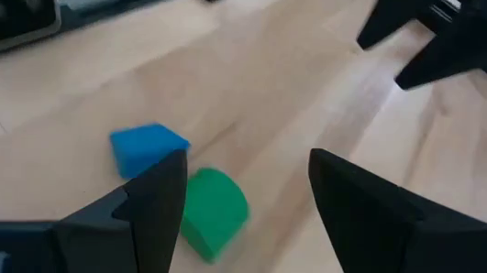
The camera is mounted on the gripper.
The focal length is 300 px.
The blue block at pixel <142, 144> lies roughly 5.8 centimetres from the fingertips.
The green block at pixel <215, 204> lies roughly 3.9 centimetres from the fingertips.
